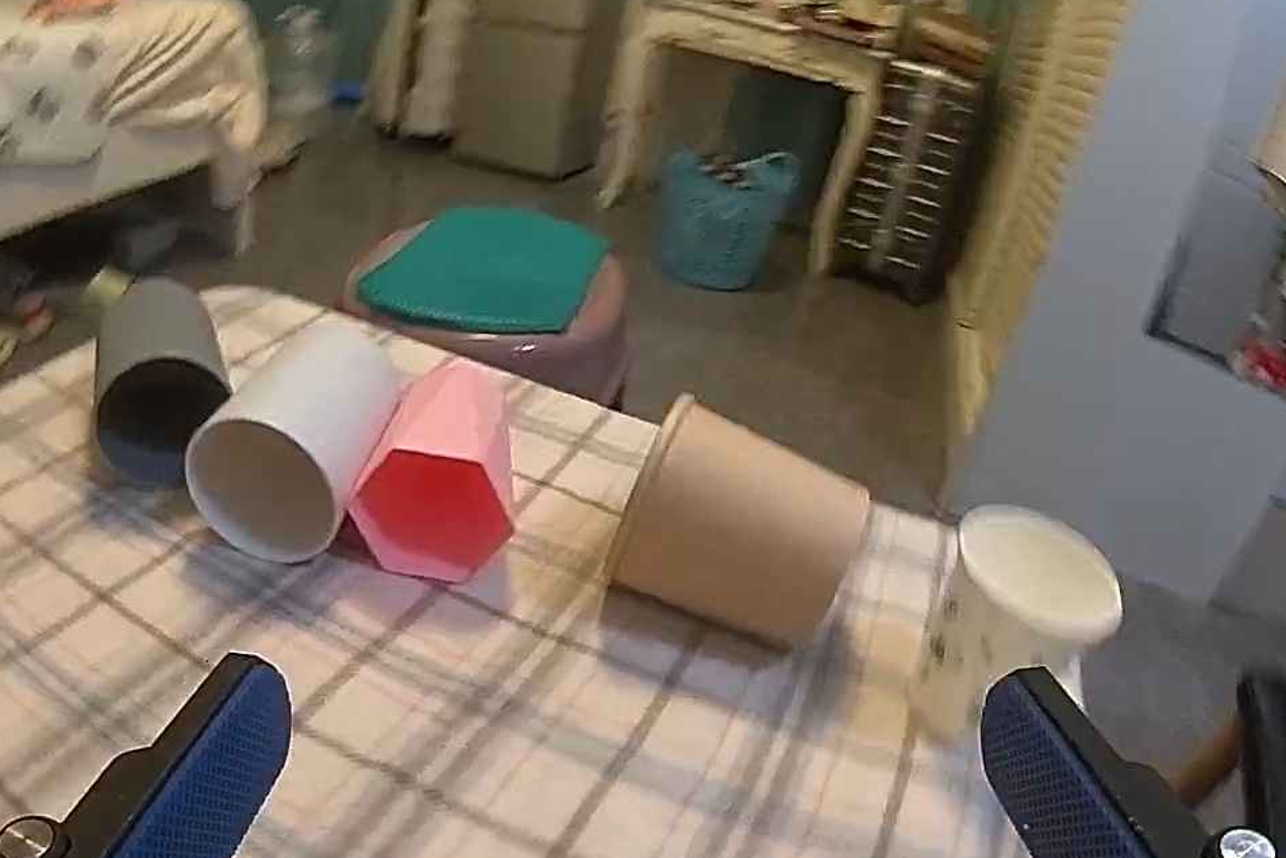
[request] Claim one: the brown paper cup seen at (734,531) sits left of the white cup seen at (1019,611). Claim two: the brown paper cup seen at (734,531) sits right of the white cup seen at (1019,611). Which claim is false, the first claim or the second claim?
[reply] The second claim.
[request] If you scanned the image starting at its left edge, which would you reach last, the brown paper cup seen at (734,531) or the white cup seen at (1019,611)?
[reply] The white cup.
